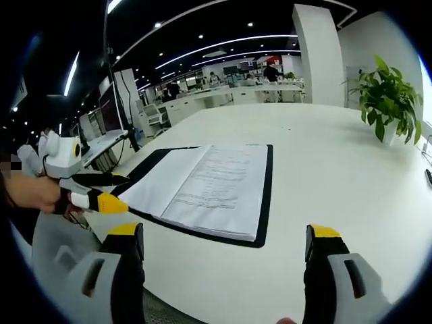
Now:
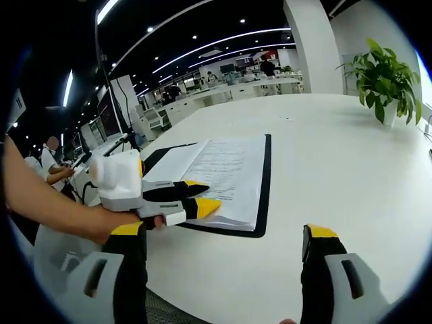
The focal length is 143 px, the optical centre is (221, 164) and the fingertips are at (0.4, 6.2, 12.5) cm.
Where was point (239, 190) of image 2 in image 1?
[241, 200]
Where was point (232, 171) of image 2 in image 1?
[234, 180]
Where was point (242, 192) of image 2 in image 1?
[244, 202]
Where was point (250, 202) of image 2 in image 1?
[252, 213]
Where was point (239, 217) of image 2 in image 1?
[240, 227]
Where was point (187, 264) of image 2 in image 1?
[188, 269]
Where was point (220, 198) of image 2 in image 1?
[222, 206]
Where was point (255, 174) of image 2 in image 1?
[257, 185]
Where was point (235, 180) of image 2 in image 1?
[237, 190]
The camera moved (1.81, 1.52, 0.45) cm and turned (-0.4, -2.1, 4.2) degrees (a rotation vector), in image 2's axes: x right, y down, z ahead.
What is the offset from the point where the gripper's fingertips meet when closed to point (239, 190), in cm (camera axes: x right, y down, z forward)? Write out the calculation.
In image 1: (241, 200)
Lens distortion: small
Without the rotation = (241, 200) rotated by (0.4, 2.1, -4.2) degrees = (249, 197)
Shift in x = 249 - 239 = 10 px
Pixels from centre = 249 - 221 = 28 px
Depth = (focal length * move right - pixels from centre * move ahead) / shift = (143 * 1.81 - 28 * 0.45) / 10 = (258.83 - 12.6) / 10 = 246.23 / 10 = 24.6 cm
Right of the camera = (x - centre x) * depth / focal length = (239 - 221) * 24.6 / 143 = 3.1 cm
Down from the camera = (y - centre y) * depth / focal length = (190 - 164) * 24.6 / 143 = 4.5 cm
Offset = (right, down, depth) - fingertips = (3.1, 4.5, 24.6) - (0.4, 6.2, 12.5) = (2.7, -1.7, 12.1) cm
If I closed now, would that point be between the fingertips? no
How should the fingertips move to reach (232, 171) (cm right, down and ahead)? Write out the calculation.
In image 1: (234, 180)
Lens distortion: small
Without the rotation = (234, 180) rotated by (0.4, 2.1, -4.2) degrees = (240, 178)
Shift in x = 240 - 232 = 8 px, too small to triangulate
Depth ≈ 29.9 cm
Right of the camera = (x - centre x) * depth / focal length = (232 - 221) * 29.9 / 143 = 2.3 cm
Down from the camera = (y - centre y) * depth / focal length = (171 - 164) * 29.9 / 143 = 1.5 cm
Offset = (right, down, depth) - fingertips = (2.3, 1.5, 29.9) - (0.4, 6.2, 12.5) = (1.9, -4.7, 17.4) cm
If I closed now, would that point be between the fingertips? no
